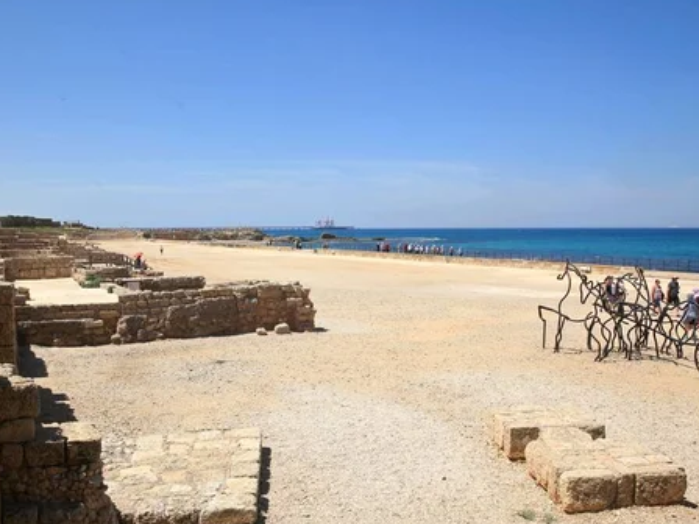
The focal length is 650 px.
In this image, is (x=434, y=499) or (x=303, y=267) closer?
(x=434, y=499)

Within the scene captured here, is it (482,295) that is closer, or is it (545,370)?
(545,370)

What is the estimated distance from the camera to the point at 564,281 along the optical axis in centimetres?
3370

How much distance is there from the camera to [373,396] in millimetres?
11131

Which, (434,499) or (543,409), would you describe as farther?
(543,409)

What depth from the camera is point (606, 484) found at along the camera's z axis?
6.82 metres

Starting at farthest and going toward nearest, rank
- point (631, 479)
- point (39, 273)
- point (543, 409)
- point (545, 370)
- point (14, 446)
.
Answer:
1. point (39, 273)
2. point (545, 370)
3. point (543, 409)
4. point (631, 479)
5. point (14, 446)

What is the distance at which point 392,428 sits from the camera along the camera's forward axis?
947 cm

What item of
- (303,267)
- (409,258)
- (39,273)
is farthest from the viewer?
(409,258)

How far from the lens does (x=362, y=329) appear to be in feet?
59.3

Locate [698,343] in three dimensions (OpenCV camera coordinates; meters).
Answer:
(6.85, 1.61, 12.72)

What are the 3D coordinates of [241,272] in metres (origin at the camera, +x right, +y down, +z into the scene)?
(-6.53, 0.62, 39.31)

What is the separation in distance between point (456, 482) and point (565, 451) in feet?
4.31

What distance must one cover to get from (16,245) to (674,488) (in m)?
33.5

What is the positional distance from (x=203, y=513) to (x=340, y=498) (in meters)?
1.54

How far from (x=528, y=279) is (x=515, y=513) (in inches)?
1147

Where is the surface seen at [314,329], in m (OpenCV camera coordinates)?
(-0.96, 1.86, 17.80)

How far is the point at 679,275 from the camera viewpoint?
127 ft

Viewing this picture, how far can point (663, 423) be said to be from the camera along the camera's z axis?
9.78 m

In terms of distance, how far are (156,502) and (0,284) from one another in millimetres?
6816

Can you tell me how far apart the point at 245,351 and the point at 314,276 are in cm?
2162

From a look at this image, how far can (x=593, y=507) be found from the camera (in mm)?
6801

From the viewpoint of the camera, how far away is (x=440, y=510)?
22.6ft
